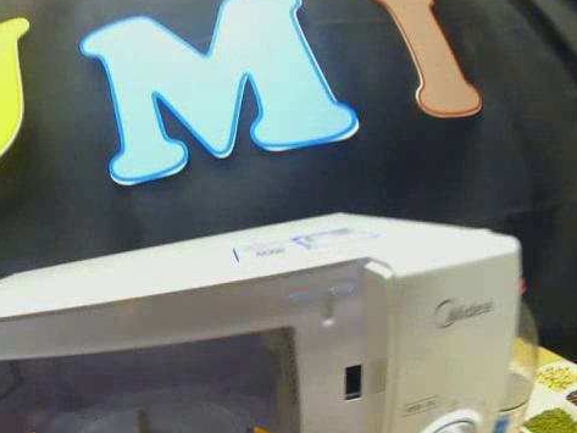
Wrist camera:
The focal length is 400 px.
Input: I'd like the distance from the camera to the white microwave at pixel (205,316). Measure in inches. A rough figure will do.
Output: 7 inches
